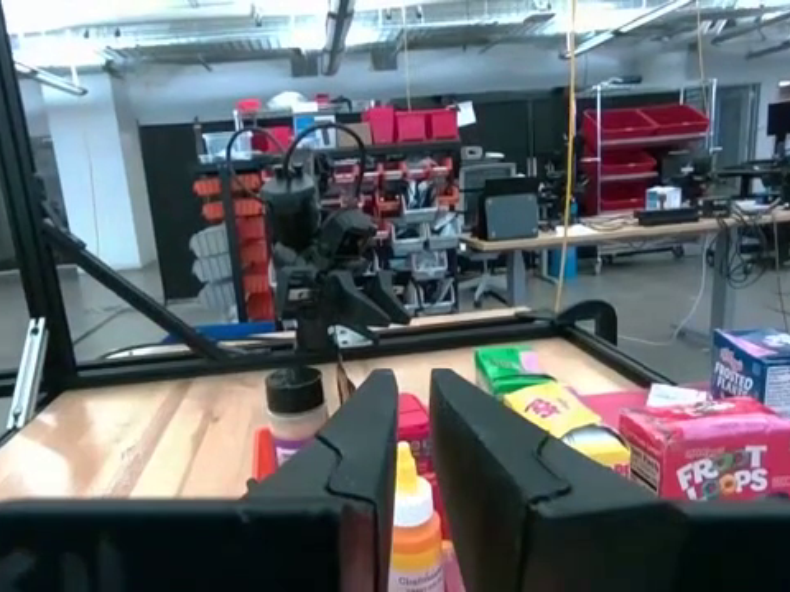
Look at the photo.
> wrist camera vertical offset from the tool axis to the yellow-capped bottle
No need to be exact. Use a full sentence.
In the gripper's frame, the yellow-capped bottle's up/down displacement from the approach line is 16 cm down.
> What left-right and up-down translation of the end effector aligns it with the red box at pixel 718,451, leaving depth alone? No need to be exact. Use a full sentence.
Centering the claw on the red box at pixel 718,451 means moving it 17 cm to the right and 11 cm down.
> Along the approach vector, what's the offset from the TCP to the yellow-capped bottle? No need to be exact. Use a full sentence.
Measured along the approach axis, the fingertips are short of the yellow-capped bottle by 11 cm.
